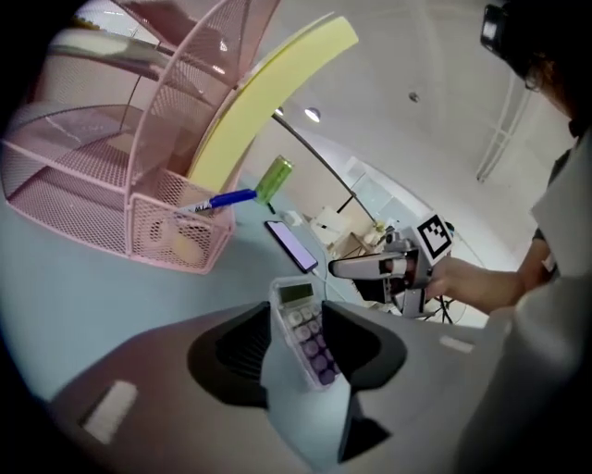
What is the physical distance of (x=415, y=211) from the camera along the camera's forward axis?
3187mm

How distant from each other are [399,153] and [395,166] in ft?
1.215

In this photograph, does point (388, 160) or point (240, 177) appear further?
point (388, 160)

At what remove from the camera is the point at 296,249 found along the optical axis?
32.6 cm

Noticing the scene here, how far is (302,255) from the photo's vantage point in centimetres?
31.9

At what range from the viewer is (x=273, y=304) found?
0.542 ft

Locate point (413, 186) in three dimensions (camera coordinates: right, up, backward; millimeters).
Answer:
(2619, 1059, -2498)

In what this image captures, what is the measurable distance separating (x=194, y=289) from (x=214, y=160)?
139 mm

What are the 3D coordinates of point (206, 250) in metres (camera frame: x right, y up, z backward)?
(-0.092, -0.017, -0.126)

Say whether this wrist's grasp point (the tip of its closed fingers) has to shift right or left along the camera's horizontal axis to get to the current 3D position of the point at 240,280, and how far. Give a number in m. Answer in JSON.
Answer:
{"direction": "left", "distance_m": 0.084}

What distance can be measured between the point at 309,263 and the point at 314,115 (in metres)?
4.732

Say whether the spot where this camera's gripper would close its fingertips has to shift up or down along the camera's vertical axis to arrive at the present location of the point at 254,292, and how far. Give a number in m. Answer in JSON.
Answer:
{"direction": "down", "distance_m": 0.026}

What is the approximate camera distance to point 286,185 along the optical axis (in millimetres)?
683

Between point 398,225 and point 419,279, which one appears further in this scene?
point 398,225

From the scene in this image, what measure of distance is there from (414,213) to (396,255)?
4438mm

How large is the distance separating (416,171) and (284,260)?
3.773 metres

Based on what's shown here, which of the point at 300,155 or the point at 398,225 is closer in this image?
the point at 300,155

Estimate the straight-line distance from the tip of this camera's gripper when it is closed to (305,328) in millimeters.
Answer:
72

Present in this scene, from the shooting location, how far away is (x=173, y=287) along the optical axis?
10.8cm

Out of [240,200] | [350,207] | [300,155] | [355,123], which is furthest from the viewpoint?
[355,123]

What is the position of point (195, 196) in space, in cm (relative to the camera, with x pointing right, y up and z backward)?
(-11.2, 4.0, -13.0)

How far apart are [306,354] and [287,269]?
5.99 inches

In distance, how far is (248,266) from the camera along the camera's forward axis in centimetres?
20.3

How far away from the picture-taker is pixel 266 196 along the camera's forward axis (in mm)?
392

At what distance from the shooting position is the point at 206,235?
0.374ft

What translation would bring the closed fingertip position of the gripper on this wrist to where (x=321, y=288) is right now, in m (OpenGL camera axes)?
(0.043, -0.062, -0.169)

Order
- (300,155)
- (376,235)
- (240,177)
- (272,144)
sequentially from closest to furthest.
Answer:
(240,177), (272,144), (300,155), (376,235)
